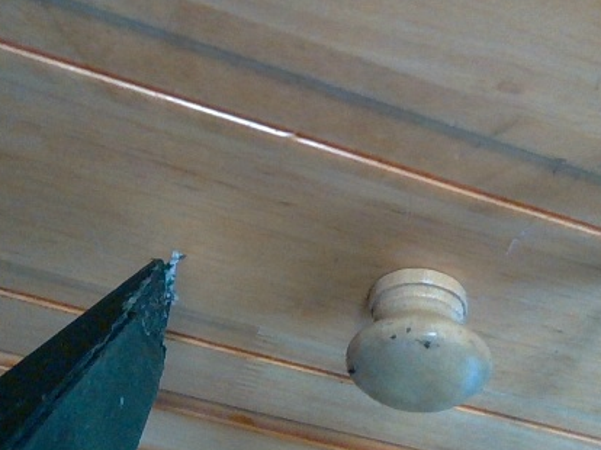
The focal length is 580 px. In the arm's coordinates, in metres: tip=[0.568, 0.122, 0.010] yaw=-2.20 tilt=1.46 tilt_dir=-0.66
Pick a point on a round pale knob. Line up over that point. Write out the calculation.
Round pale knob: at (415, 359)
Going straight down, the gripper lands at: (396, 274)
Offset right in the picture ≈ 0.005 m
Offset up in the picture ≈ -0.011 m
Picture right, in the arm's axes = (cos(yaw), sin(yaw)) = (cos(-2.20), sin(-2.20)) = (-0.589, -0.808)
Picture up, in the arm's axes = (-sin(yaw), cos(yaw)) = (0.808, -0.589)
Move = offset right * picture right + offset up * picture up = 0.005 * (-0.589, -0.808) + (-0.011) * (0.808, -0.589) = (-0.012, 0.002) m
Target = tip + move = (0.568, 0.122) + (-0.012, 0.002) = (0.556, 0.124) m
Distance to move = sqrt((-0.012)^2 + 0.002^2) = 0.012 m
Lined up before moving (within 0.02 m)? 0.012 < 0.02, so yes
